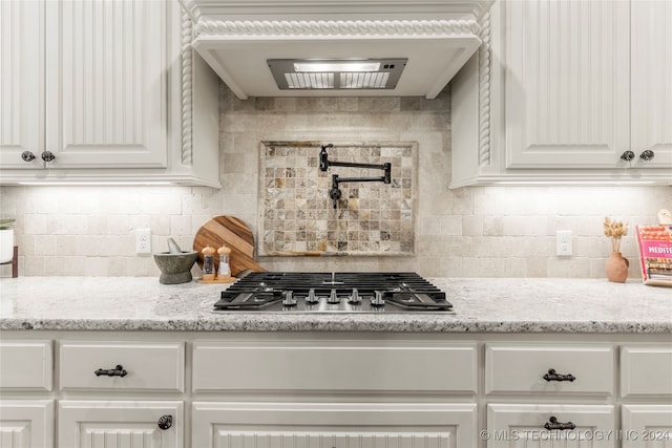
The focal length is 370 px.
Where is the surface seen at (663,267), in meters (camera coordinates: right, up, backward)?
(1.43, -0.19, -1.63)

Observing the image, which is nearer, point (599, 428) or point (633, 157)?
point (599, 428)

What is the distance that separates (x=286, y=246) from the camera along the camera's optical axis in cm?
186

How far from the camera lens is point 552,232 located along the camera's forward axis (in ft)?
6.04

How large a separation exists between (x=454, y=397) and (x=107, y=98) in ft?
5.53

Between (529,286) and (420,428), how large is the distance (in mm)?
847

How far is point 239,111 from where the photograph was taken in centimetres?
186

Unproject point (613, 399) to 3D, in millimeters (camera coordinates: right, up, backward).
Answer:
(846, -534, -1135)

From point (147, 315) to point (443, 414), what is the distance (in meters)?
0.97

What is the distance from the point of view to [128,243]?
6.11 ft

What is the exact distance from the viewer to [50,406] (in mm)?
1145

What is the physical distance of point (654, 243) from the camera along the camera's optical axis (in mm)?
1649

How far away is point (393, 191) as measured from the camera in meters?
1.86

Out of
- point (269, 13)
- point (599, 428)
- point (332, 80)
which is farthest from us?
point (332, 80)

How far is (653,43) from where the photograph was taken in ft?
4.86

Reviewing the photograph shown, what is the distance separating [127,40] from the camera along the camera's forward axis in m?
1.50

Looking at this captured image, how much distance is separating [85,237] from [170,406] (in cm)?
114

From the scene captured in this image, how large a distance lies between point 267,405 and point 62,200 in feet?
4.93

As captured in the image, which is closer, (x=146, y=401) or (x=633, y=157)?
(x=146, y=401)

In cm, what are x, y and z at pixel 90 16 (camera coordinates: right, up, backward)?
(-99, 84, -150)

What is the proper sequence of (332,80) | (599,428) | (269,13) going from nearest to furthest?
(599,428) < (269,13) < (332,80)

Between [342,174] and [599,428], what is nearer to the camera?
[599,428]

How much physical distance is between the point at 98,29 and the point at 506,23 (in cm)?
164
